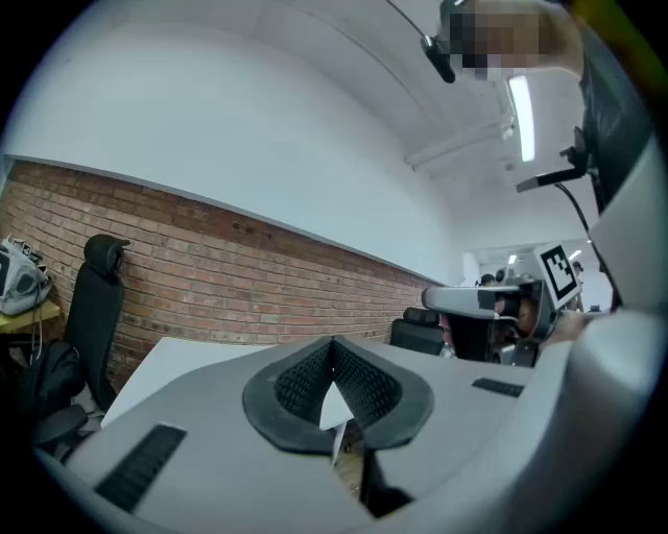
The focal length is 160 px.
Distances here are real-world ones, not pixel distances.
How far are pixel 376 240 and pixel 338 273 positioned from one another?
400 mm

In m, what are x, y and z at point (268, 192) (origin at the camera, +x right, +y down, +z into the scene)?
(-0.318, -0.365, 0.719)

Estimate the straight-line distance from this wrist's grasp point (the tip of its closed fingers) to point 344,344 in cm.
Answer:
1.6

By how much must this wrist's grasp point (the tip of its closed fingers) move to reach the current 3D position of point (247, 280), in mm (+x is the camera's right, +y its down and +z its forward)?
(-462, 28, 679)

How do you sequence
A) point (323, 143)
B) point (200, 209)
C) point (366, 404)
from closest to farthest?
1. point (366, 404)
2. point (200, 209)
3. point (323, 143)

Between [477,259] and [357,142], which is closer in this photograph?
[357,142]

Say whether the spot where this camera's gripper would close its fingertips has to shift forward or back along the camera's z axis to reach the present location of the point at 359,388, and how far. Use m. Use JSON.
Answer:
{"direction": "back", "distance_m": 0.032}

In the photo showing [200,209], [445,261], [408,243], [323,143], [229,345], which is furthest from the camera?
[445,261]

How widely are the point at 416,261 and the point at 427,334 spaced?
783 millimetres

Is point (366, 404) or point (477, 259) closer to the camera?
point (366, 404)

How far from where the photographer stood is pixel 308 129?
84.8 centimetres

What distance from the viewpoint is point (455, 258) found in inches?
111.81

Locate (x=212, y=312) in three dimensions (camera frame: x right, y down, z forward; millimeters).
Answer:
(-608, 241, 670)

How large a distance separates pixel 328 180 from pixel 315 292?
28.95 inches

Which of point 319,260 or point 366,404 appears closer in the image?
point 366,404

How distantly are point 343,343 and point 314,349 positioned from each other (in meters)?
0.02

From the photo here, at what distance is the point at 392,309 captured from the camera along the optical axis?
157.7cm

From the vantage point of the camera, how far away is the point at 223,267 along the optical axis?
0.72 meters

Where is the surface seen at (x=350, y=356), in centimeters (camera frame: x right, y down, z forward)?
(1.1, 5.6, 8.8)

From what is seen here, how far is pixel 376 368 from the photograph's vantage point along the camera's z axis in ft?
0.23

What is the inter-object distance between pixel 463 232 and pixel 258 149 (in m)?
3.70

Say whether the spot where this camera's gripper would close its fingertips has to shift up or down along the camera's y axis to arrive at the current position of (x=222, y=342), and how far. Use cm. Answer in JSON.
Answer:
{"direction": "down", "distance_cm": 35.8}

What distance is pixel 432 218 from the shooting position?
2.05 meters

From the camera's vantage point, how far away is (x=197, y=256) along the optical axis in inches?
25.19

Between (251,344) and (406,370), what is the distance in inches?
37.44

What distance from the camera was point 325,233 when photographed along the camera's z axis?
92.4cm

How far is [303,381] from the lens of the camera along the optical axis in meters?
0.08
